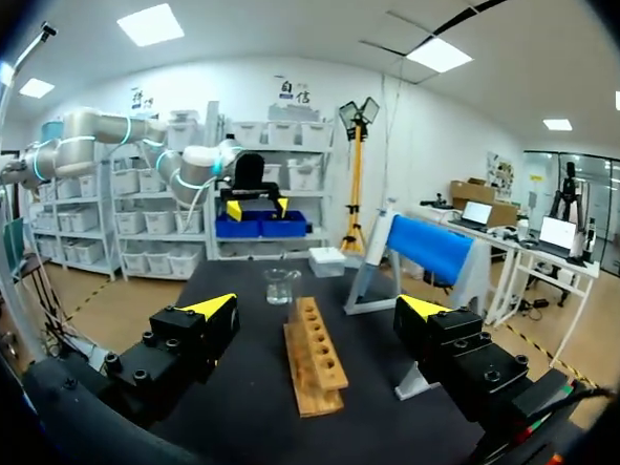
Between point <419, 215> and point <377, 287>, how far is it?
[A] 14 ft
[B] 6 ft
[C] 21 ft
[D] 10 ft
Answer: [B]
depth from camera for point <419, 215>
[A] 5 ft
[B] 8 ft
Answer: [B]
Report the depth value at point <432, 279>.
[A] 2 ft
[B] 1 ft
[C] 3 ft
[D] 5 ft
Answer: [D]
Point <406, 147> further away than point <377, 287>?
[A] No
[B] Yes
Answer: [B]
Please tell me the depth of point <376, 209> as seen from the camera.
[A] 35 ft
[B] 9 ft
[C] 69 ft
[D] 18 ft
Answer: [B]
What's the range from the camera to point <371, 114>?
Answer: 6 ft
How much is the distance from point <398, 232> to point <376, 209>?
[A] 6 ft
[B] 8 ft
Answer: [B]
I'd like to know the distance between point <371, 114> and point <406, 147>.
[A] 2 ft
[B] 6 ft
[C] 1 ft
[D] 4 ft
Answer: [D]
